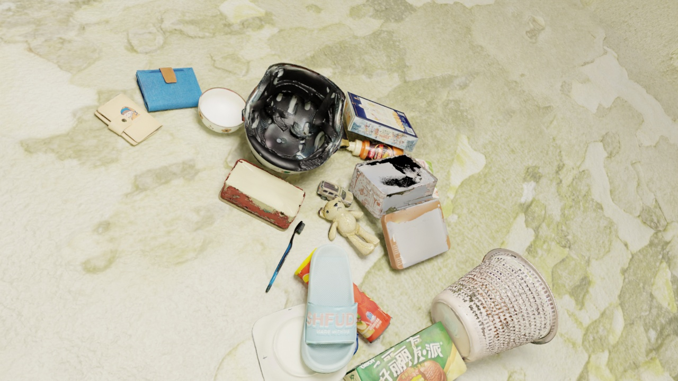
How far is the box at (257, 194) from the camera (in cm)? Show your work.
Edge pixels: (226, 176), (298, 212)
Actual size ≈ 17.2 cm
Size in pixels = √((298 - 226)² + (212 - 176)²) = 80 px
Focal length ≈ 490 px
Depth = focal length · actual size / size in pixels = 490 · 17.2 / 80 = 105.3 cm
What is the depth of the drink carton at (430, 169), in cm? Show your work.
Edge pixels: (418, 158), (438, 199)
Actual size ≈ 11.9 cm
Size in pixels = √((438 - 418)² + (199 - 158)²) = 46 px
Depth = focal length · actual size / size in pixels = 490 · 11.9 / 46 = 126.8 cm
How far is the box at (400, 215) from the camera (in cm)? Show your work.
Edge pixels: (380, 159), (422, 261)
Actual size ≈ 26.5 cm
Size in pixels = √((422 - 380)² + (261 - 159)²) = 110 px
Depth = focal length · actual size / size in pixels = 490 · 26.5 / 110 = 118.0 cm
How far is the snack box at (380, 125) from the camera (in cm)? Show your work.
Edge pixels: (343, 110), (418, 139)
Actual size ≈ 21.1 cm
Size in pixels = √((418 - 343)² + (139 - 110)²) = 80 px
Depth = focal length · actual size / size in pixels = 490 · 21.1 / 80 = 129.2 cm
